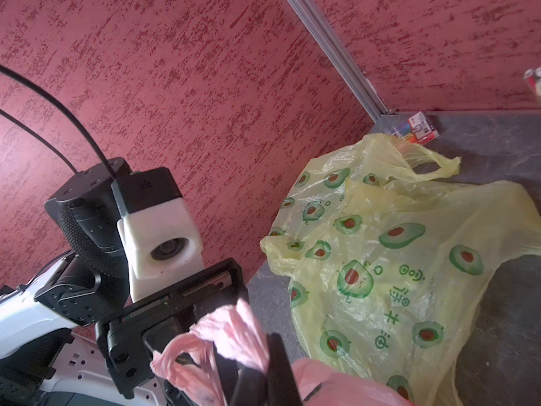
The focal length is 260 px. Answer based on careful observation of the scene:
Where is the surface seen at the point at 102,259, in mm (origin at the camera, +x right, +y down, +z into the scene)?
(-150, 47, 224)

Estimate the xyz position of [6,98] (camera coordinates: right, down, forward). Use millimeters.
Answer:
(-549, -201, 516)

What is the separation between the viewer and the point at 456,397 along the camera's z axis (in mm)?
291

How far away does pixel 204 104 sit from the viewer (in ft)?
2.106

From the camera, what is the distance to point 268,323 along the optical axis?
0.606 metres

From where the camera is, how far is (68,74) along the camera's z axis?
0.539 metres

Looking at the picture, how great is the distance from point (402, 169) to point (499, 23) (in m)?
0.228

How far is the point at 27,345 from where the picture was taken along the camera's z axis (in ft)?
1.153

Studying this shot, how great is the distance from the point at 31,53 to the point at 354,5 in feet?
2.212

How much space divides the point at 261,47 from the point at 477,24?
42.9cm

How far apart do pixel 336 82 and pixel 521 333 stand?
0.634 meters

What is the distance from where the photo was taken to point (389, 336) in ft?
1.263

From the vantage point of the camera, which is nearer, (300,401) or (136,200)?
(300,401)

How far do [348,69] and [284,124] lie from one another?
21.9 centimetres

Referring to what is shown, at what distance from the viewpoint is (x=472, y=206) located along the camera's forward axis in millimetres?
389

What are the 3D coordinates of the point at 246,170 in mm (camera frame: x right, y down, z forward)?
(-69, -84, 723)

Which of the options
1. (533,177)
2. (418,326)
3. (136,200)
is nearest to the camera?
(136,200)

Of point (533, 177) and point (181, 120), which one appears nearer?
point (533, 177)

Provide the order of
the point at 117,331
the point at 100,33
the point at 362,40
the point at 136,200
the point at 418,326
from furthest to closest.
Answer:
the point at 362,40 > the point at 100,33 > the point at 418,326 > the point at 117,331 > the point at 136,200

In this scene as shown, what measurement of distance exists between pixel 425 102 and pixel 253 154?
1.439 ft

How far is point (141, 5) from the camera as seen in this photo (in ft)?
1.800

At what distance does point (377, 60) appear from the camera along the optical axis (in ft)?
2.119

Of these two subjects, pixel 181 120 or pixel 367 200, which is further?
pixel 181 120
